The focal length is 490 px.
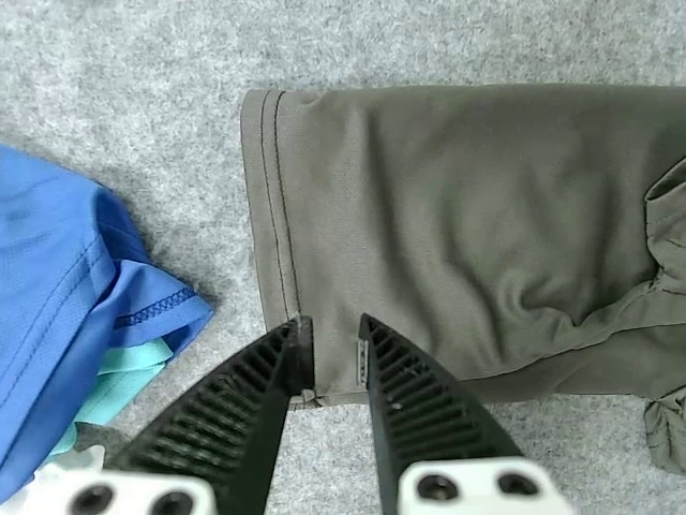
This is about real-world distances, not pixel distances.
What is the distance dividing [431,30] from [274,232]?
0.123 meters

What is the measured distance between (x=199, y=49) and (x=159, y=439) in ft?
0.650

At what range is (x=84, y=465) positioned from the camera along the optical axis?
258 mm

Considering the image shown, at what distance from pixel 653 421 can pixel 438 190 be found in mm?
176

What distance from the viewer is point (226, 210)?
25.0 centimetres

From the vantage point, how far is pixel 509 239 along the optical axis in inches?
9.79

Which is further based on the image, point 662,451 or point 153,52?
point 662,451

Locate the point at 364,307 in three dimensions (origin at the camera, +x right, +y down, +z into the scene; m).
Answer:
(0.019, 0.029, 0.258)

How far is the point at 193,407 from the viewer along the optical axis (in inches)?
3.73

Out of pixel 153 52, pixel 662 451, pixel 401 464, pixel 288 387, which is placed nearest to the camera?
pixel 401 464

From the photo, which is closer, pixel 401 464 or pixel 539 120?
pixel 401 464

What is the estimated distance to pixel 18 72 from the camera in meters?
0.237

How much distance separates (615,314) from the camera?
10.07 inches

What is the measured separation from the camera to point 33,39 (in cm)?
23.4

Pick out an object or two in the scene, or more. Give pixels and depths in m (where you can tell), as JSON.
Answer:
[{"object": "grey table cover", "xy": [119, 98], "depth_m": 0.239}, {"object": "teal garment", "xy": [119, 386], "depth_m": 0.245}, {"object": "olive shirt", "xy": [450, 224], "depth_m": 0.248}, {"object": "blue shirt", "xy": [55, 268], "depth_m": 0.211}, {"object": "small label", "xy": [360, 361]}]

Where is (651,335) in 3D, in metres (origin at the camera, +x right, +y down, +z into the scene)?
(0.170, 0.044, 0.259)

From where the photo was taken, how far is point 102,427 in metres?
0.272

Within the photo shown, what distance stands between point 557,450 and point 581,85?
0.635ft
